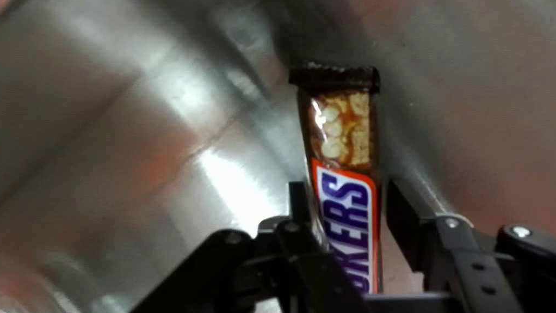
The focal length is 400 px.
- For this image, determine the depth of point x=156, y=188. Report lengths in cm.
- 18.8 centimeters
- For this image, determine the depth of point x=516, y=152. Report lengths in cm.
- 16.5 centimeters
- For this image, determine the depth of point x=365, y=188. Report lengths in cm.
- 14.1 centimeters
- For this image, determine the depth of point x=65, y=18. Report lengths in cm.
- 15.6 centimeters
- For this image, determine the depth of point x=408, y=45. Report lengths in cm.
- 16.3 centimeters
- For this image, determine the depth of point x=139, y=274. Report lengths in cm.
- 19.6 centimeters
